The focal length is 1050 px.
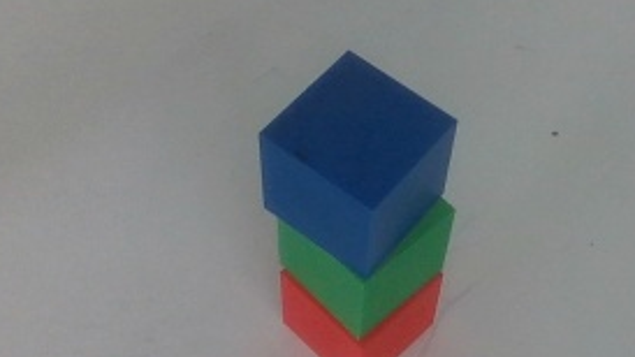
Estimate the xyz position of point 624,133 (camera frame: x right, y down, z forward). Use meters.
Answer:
(0.168, -0.025, 0.561)

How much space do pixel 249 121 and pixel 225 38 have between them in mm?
62

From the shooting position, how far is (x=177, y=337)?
514 millimetres

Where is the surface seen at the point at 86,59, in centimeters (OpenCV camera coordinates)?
(-12.8, -6.7, 61.5)

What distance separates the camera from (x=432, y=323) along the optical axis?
1.642 feet

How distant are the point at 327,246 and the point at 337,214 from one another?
0.029 meters

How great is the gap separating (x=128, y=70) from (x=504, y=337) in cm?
26.1

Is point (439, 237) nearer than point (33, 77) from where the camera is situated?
Yes

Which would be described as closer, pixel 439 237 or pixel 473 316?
pixel 439 237

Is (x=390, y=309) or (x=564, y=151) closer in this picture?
(x=390, y=309)

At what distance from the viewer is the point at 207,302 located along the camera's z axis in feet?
1.716

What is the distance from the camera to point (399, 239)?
39.1cm

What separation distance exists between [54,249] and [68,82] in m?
0.107

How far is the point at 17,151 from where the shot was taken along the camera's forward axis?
0.581 meters

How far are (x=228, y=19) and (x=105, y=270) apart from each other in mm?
171

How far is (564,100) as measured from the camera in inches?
22.67

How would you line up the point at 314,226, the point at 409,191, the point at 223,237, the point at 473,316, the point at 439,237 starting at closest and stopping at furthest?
1. the point at 409,191
2. the point at 314,226
3. the point at 439,237
4. the point at 473,316
5. the point at 223,237

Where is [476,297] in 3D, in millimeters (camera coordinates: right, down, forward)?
(78, 59, 512)

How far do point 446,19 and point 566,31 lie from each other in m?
0.072

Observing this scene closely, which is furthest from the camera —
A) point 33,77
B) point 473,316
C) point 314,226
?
point 33,77

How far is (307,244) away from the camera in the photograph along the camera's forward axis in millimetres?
407

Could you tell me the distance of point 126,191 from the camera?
0.563m

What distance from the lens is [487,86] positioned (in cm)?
58.5
